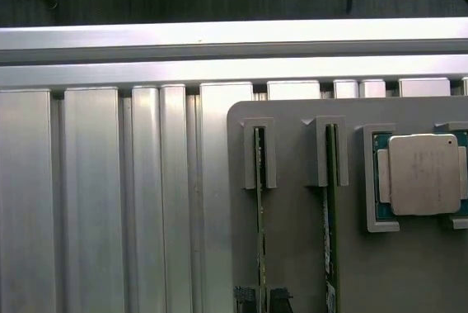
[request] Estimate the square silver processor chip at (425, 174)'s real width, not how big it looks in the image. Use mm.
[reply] ~38 millimeters
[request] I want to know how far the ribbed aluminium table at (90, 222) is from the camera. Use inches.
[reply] ~7.4 inches
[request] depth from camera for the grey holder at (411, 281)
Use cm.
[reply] ~18.4 centimeters
